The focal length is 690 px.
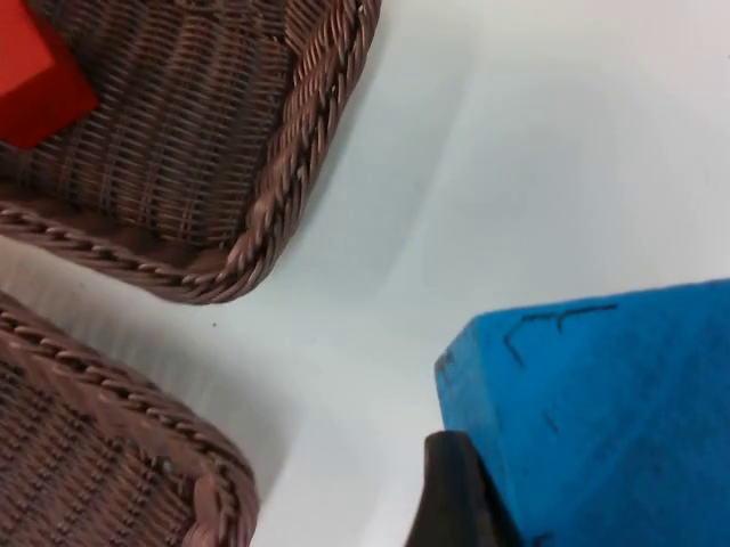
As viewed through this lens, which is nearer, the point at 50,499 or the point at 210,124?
the point at 50,499

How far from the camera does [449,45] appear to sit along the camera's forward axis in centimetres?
40.3

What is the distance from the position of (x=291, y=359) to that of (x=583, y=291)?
0.159m

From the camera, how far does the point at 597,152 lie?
38.7cm

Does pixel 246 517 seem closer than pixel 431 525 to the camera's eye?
No

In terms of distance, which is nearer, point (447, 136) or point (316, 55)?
point (316, 55)

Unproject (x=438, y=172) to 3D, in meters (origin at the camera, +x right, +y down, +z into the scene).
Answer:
(0.042, -0.067, 0.387)

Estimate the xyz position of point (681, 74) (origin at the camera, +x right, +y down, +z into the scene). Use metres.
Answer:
(0.179, -0.123, 0.395)

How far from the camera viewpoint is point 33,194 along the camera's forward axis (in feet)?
1.185

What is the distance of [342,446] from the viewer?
35.8cm

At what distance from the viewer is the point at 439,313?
0.370 metres

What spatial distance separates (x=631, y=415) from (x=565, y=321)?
15mm

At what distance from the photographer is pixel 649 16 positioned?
0.403 m

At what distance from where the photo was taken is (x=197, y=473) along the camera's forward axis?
0.317 meters

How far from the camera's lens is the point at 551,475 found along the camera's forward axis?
0.295 ft

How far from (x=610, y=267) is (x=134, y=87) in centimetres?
27.6

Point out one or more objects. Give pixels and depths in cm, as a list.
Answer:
- blue cube (594, 411): 9.2 cm

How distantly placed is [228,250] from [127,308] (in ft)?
0.215
